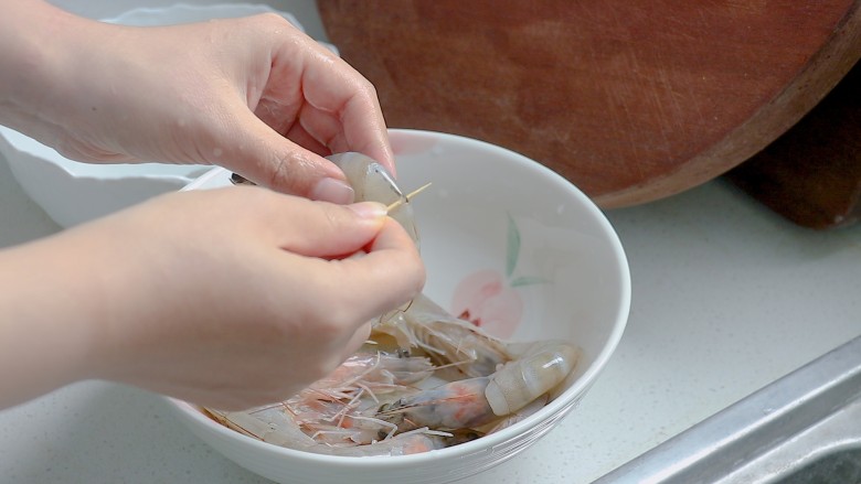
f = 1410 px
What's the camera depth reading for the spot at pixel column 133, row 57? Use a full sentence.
The distance between the lens and the spot at pixel column 133, row 57 is 603 millimeters.
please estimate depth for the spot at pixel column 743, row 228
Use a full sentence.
The camera depth at the spot at pixel column 743, row 228 is 831 millimeters.
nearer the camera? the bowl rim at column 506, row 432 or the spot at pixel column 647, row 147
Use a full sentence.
Of the two, the bowl rim at column 506, row 432 and the spot at pixel column 647, row 147, the one nearest the camera is the bowl rim at column 506, row 432.
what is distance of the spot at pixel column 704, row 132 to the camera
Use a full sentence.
From where the picture was taken, the spot at pixel column 704, row 132 is about 733 millimeters away.
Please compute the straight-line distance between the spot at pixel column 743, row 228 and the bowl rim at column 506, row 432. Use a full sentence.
The 3D distance between the spot at pixel column 743, row 228 and the bowl rim at column 506, row 432 comes to 314 millimeters.
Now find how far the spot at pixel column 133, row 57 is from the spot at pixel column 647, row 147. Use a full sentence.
The segment joining the spot at pixel column 647, row 147 and the spot at pixel column 133, row 57 has a length of 288 millimeters.
